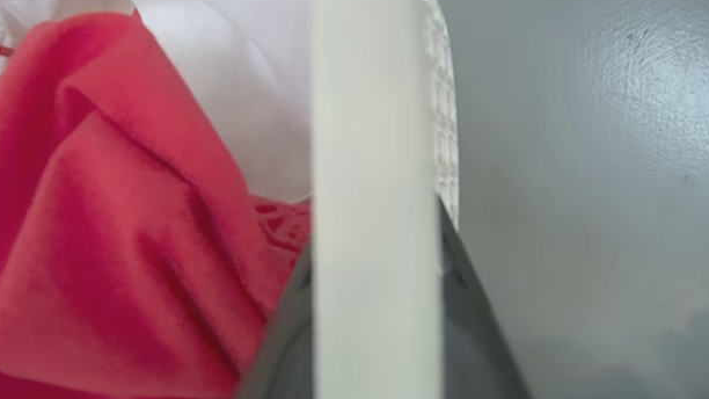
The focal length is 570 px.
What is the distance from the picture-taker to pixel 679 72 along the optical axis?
11.03 inches

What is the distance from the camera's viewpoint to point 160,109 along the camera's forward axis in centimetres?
12.5

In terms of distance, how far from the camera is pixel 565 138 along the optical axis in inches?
12.10

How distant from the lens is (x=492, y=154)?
32.0 cm

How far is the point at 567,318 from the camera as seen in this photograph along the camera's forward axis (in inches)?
12.52

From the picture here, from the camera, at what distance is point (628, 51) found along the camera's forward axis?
0.290 meters
